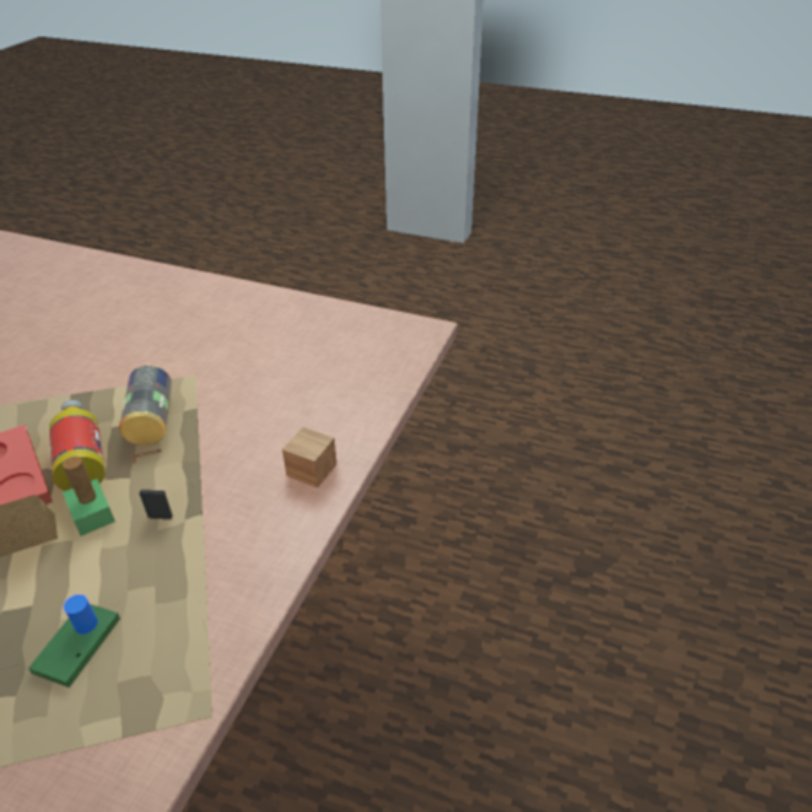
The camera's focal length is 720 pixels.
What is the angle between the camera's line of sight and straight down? 50 degrees.
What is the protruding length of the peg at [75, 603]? 4.1 centimetres.
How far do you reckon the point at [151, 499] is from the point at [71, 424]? 18.6 centimetres.
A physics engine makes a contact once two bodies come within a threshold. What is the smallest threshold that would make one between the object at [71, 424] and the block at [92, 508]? 1.4 centimetres.
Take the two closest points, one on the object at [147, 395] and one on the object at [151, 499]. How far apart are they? 13.8 centimetres.
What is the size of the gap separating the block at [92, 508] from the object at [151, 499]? 4.3 centimetres.
